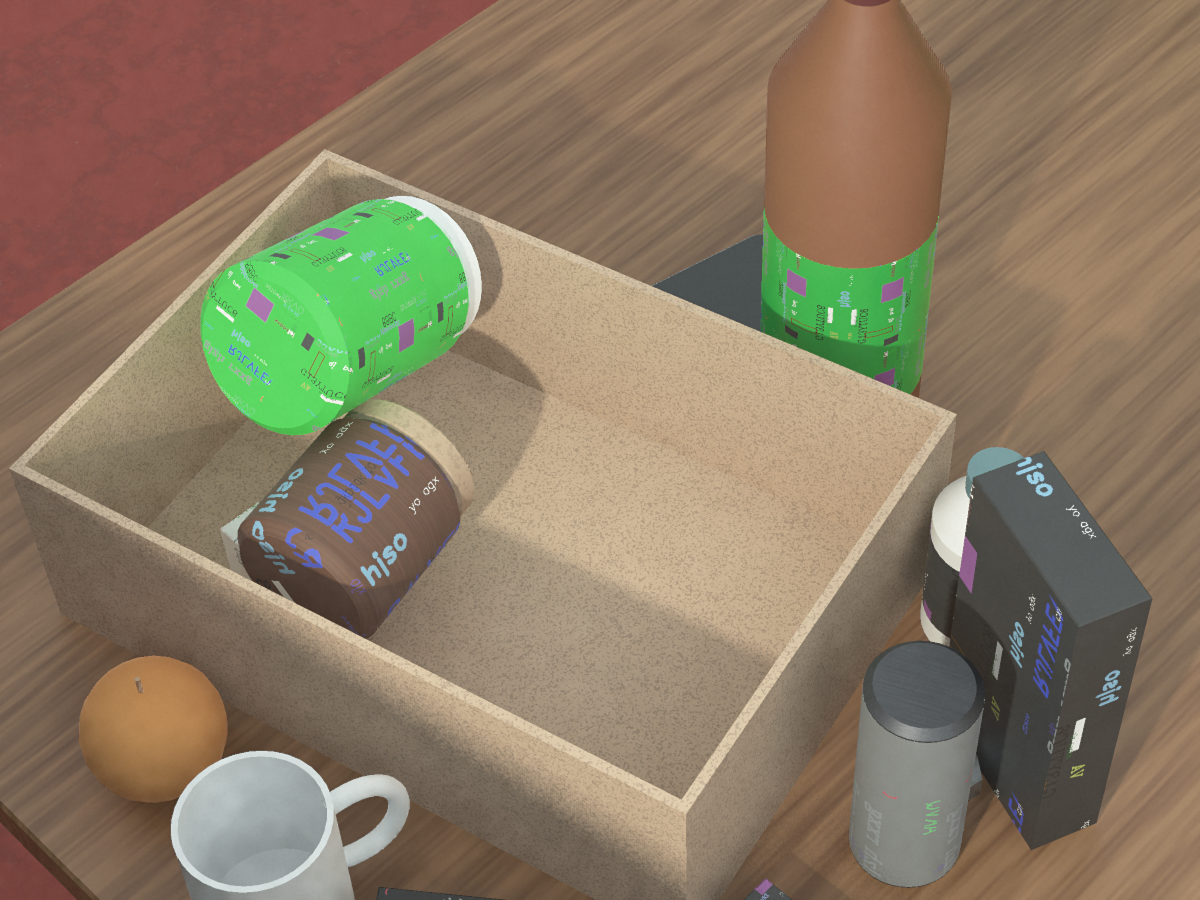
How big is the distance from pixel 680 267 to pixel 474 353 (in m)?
0.140

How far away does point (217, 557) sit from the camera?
48.78 inches

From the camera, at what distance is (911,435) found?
1.154 metres

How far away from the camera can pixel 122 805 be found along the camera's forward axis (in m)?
1.146

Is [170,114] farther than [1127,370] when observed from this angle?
Yes

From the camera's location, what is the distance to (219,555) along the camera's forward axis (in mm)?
1240

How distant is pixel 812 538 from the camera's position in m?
1.234

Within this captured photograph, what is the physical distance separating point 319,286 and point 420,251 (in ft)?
0.252

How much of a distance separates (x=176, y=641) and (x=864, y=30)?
450 mm

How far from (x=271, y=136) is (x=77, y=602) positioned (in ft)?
4.516

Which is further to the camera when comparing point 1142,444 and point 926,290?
point 1142,444

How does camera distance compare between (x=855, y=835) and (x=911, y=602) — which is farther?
(x=911, y=602)

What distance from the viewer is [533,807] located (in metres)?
1.071

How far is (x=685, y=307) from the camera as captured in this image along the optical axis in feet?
3.884

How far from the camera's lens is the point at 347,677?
1.084 m

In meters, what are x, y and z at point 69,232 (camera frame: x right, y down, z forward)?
(-0.551, -0.226, 2.424)

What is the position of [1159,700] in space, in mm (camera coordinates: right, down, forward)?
(279, 125, 1165)

